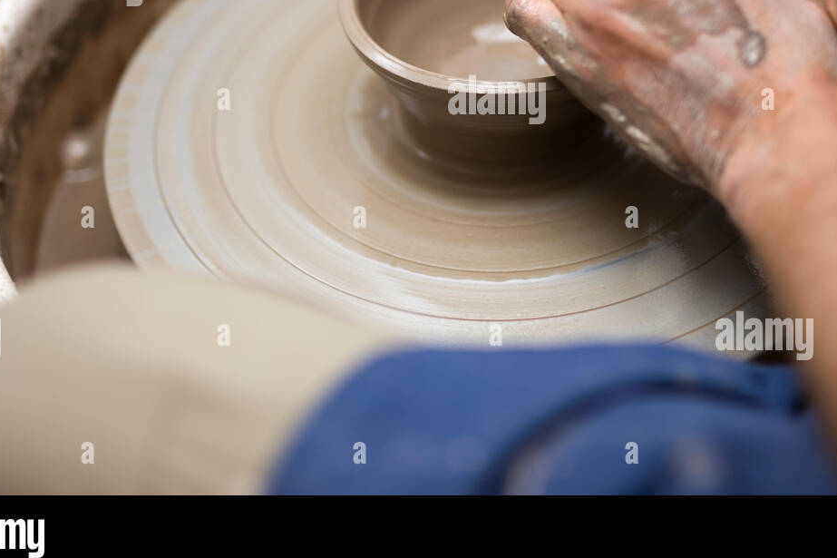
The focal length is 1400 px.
[INFO] the potter's wheel seen at <378, 195> distance to camera: 60.6 cm.
